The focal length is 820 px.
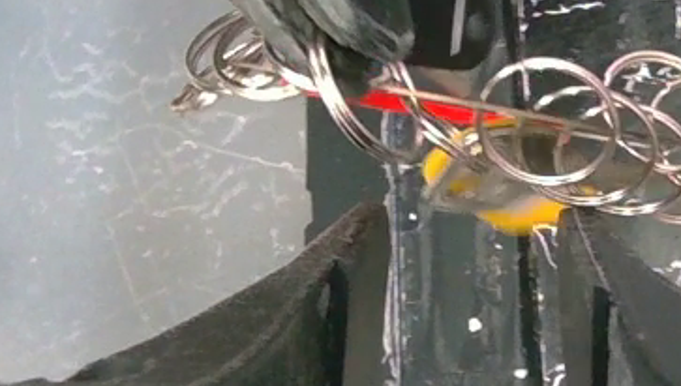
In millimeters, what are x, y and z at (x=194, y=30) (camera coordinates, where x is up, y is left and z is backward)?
(98, 85, -508)

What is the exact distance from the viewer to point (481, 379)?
0.35 meters

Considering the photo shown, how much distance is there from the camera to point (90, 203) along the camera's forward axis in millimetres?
548

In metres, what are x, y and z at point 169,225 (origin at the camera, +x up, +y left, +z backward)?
(-0.017, 0.093, -0.495)

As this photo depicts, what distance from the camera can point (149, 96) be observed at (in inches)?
20.72

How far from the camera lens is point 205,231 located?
473 mm

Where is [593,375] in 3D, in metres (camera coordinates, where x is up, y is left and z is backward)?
(-0.021, -0.029, -0.091)

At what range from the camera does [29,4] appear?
0.64m

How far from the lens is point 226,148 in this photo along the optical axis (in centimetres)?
47.3

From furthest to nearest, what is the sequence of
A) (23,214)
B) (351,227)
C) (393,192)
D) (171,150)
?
(23,214) > (171,150) > (393,192) > (351,227)

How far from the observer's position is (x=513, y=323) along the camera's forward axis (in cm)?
34.2

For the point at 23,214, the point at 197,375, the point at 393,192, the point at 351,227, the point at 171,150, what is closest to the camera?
the point at 197,375

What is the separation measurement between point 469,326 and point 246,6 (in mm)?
266

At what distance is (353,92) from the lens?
0.11 metres

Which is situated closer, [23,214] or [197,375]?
[197,375]

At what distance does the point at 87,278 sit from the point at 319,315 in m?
0.47

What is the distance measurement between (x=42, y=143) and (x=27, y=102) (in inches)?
1.57

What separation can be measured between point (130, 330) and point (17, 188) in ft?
0.54

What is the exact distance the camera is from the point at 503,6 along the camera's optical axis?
36.1 cm

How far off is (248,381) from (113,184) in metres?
0.48

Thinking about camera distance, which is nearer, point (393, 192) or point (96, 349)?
point (393, 192)

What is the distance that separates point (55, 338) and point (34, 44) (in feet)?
0.70
